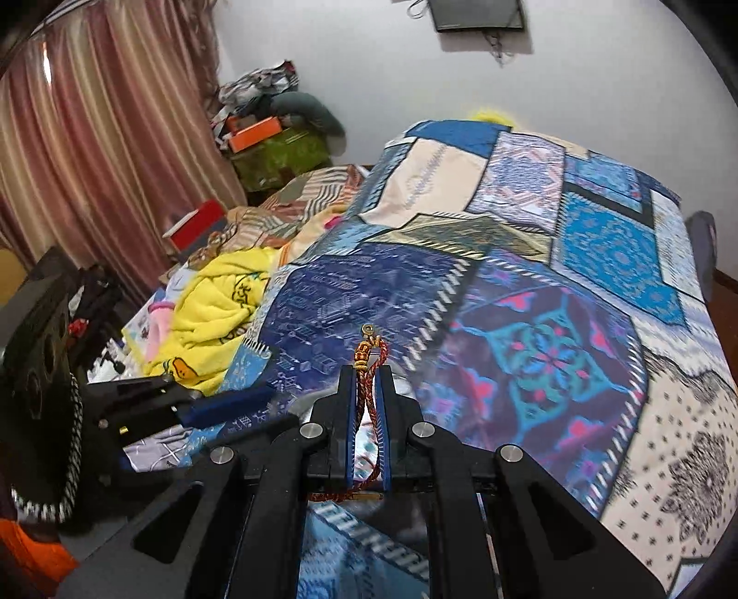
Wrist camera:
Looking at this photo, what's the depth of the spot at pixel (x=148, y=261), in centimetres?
133.8cm
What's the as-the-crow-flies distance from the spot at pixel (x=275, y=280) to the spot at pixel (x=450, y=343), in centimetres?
26.0cm
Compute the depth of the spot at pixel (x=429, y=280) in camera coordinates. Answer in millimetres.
263mm
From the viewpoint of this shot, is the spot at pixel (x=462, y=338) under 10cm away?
nope
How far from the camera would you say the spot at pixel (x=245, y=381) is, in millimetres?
263mm
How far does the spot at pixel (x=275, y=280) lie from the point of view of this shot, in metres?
0.387m
